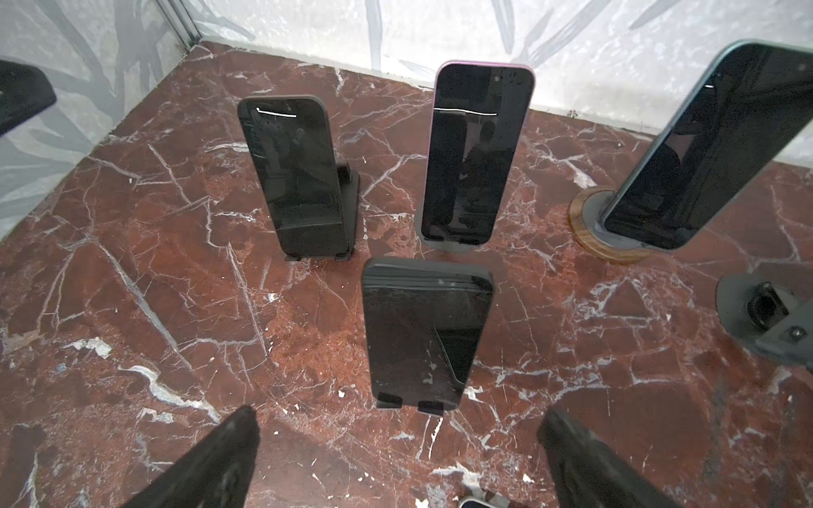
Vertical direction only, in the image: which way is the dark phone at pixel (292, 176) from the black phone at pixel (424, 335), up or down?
up

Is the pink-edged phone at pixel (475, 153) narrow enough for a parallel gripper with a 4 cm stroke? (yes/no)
No

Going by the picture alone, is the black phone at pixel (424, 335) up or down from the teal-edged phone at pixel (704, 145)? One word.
down

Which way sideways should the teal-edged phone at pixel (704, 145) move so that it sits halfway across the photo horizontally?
left

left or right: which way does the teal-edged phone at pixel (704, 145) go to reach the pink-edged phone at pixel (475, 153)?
left

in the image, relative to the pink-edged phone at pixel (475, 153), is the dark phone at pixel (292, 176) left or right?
left

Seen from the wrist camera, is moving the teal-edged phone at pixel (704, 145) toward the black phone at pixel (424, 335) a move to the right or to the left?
left

